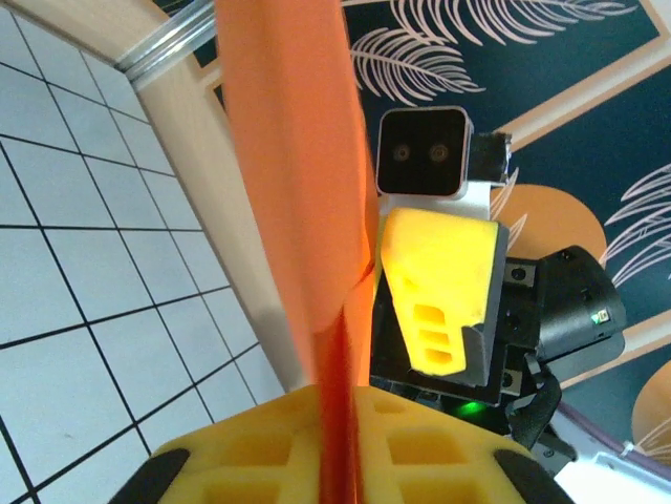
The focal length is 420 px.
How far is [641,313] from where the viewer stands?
1.957ft

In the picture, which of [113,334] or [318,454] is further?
[113,334]

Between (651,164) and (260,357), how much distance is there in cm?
63.7

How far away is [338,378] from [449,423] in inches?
0.84

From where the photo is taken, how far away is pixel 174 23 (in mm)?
691

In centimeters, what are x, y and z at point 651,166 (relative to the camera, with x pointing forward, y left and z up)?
(58.7, -45.5, 12.6)

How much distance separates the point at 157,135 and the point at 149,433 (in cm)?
49.7

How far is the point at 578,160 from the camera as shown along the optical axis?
0.605 metres

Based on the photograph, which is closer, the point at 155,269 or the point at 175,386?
the point at 175,386

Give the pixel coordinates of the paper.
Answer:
(294, 158)

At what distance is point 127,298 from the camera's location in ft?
1.434

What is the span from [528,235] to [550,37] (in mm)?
296

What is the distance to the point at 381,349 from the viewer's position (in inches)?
7.03

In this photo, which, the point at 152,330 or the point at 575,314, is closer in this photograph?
the point at 575,314

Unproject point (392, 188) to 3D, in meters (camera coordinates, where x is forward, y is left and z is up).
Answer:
(0.202, -0.029, 0.032)

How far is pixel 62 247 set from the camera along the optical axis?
0.391 m

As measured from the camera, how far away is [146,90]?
732mm

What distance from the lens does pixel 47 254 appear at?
14.63 inches
